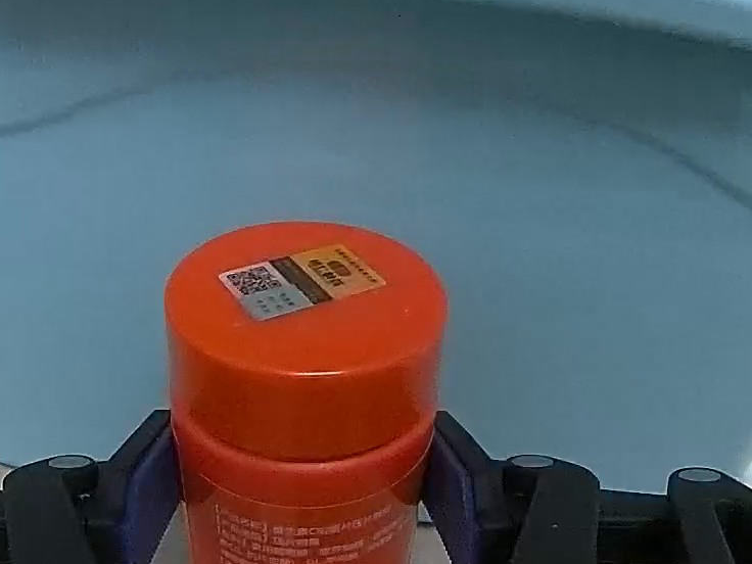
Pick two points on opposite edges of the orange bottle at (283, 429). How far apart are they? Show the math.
Real size ≈ 4.0 cm
Opposite edges: (172, 429), (433, 429)
Size in pixels = 433 - 172 = 261 px
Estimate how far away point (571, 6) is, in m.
0.121
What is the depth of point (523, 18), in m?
0.133
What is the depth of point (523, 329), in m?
0.177
